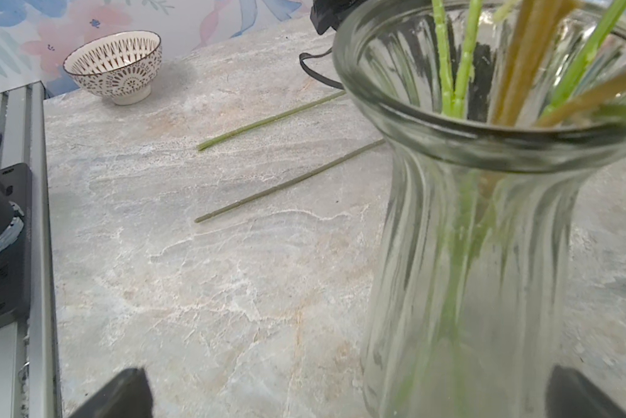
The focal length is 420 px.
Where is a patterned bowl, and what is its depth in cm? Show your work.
Location: (127, 67)
Opposite edges: (63, 67), (159, 67)
Size in pixels = 159 - 63 = 96 px
Real size ≈ 11.5 cm
Distance = focal length · real size / size in pixels = 420 · 11.5 / 96 = 50.3 cm
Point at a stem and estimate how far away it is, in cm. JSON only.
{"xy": [215, 141], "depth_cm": 46.6}
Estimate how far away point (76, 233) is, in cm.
38.1
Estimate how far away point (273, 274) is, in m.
0.330
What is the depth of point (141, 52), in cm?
57.1
